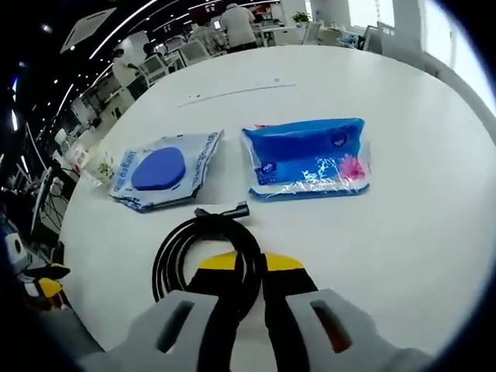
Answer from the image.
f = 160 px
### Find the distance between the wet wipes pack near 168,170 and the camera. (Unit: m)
0.203

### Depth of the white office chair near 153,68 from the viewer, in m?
1.823

